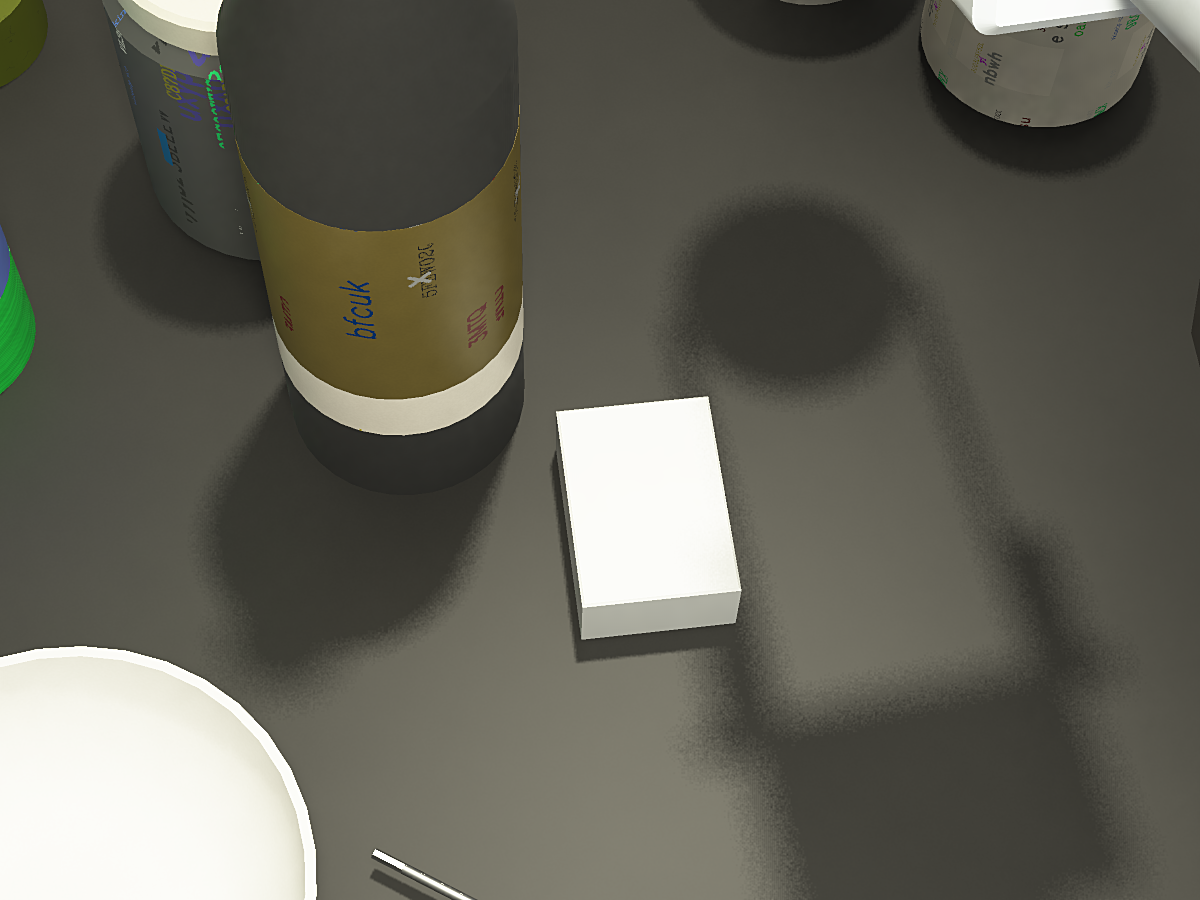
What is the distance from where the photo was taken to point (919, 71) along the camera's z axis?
790mm

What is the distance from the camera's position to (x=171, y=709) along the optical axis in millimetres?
637

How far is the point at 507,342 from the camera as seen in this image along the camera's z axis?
66.2cm

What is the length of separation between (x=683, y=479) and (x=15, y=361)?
0.221m

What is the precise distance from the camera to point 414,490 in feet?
2.307

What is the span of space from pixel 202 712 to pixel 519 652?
102 mm

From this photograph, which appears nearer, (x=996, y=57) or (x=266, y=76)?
(x=266, y=76)

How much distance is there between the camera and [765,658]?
26.83 inches

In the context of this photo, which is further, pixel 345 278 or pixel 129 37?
pixel 129 37

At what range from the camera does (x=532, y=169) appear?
2.514ft

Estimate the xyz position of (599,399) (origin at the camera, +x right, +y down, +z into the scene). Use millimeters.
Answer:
(0, -16, 724)

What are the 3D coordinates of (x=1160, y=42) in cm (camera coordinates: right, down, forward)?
(20.2, -14.7, 79.8)

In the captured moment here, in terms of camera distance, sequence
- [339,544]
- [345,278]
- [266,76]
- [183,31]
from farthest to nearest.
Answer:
[339,544] → [183,31] → [345,278] → [266,76]

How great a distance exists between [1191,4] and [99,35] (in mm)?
500

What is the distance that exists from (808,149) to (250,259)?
0.645ft

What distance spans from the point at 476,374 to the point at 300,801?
0.446 feet

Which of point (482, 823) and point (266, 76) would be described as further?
point (482, 823)

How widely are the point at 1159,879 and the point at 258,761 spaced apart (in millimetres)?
265

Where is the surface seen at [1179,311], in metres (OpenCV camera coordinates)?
(0.195, -0.047, 0.744)

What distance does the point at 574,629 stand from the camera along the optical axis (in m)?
0.685

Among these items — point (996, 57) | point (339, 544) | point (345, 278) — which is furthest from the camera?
point (996, 57)

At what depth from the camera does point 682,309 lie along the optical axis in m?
0.741

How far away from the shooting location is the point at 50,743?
0.646m
